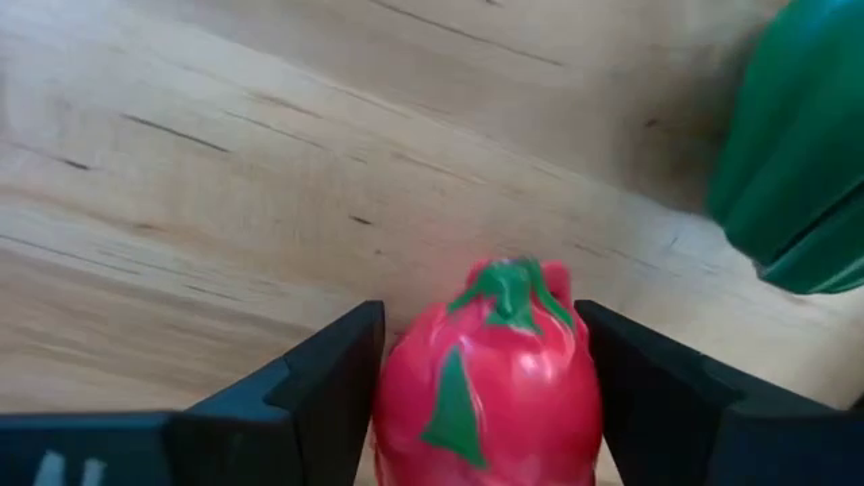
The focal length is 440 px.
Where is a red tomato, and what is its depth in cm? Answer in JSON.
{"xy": [488, 419], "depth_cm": 7.3}
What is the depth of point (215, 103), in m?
0.08
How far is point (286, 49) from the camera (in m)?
0.08
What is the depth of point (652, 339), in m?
0.08
